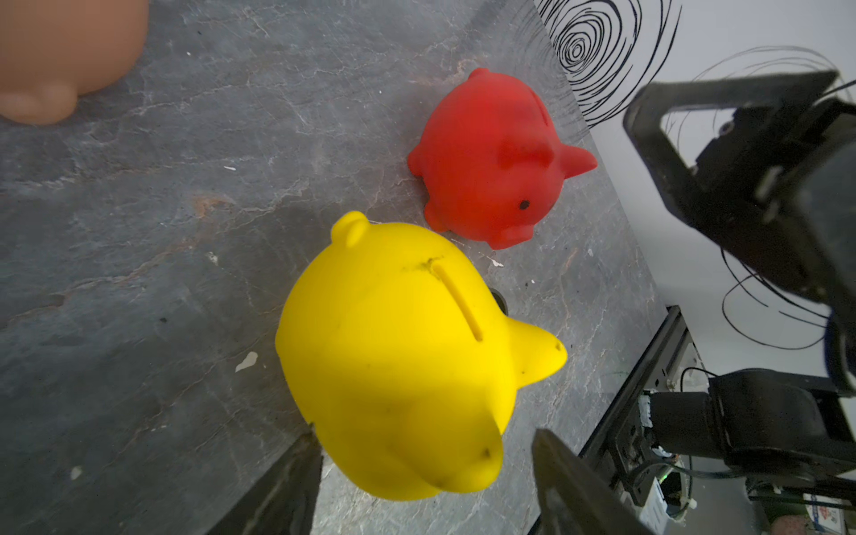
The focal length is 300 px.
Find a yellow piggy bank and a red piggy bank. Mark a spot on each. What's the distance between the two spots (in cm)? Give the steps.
Yellow piggy bank: at (408, 361), depth ≈ 10.2 cm
Red piggy bank: at (491, 160), depth ≈ 19.1 cm
Gap across the image ≈ 10.6 cm
Depth gap = 19.1 - 10.2 = 8.9 cm
Total distance = sqrt(gap across the image^2 + depth gap^2) = sqrt(10.6^2 + 8.9^2) = 13.8 cm
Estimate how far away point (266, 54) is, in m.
0.212
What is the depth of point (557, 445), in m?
0.083
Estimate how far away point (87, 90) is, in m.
0.126
